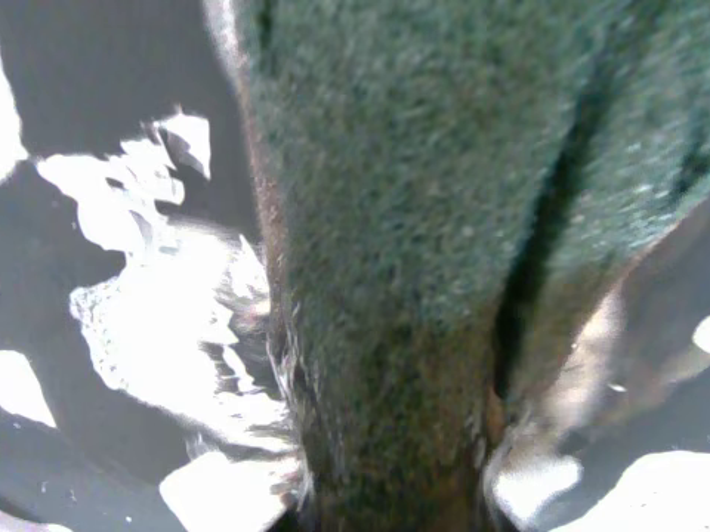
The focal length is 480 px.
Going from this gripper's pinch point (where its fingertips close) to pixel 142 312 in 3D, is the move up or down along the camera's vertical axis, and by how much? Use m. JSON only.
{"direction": "up", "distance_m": 0.026}

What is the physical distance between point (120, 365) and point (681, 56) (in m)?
0.101

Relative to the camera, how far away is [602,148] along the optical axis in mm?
59

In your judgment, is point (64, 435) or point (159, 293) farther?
point (64, 435)

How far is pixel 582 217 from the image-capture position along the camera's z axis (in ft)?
0.211

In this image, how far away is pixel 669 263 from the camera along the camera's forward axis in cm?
7.1

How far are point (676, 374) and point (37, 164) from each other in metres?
0.111

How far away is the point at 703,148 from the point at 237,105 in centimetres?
6.2

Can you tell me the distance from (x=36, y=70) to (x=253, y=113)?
0.029 meters

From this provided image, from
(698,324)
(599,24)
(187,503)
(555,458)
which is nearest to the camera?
(599,24)

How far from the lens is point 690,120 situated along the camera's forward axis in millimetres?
58

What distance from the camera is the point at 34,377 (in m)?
0.098

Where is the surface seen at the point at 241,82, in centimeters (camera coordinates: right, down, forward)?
(-1.5, -2.4, 6.4)

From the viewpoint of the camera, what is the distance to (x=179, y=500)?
0.116 m

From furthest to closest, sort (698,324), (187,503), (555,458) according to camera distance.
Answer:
1. (187,503)
2. (555,458)
3. (698,324)

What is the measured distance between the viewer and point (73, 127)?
0.231 ft

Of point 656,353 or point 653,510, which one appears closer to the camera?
point 656,353

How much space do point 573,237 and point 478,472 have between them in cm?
3.6

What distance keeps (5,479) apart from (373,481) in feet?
0.328

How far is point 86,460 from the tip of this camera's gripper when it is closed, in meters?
0.068

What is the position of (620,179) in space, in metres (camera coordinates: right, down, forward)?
(0.036, -0.012, 0.062)

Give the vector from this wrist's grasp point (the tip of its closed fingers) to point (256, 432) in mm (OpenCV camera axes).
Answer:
(-27, 0, 6)

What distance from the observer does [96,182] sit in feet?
0.244

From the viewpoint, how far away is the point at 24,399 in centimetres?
10.1

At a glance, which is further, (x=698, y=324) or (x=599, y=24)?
(x=698, y=324)

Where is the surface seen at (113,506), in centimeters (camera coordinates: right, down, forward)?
(-5.8, 5.8, 12.0)

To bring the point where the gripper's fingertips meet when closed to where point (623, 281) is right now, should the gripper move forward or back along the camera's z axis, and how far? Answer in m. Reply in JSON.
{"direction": "back", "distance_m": 0.021}
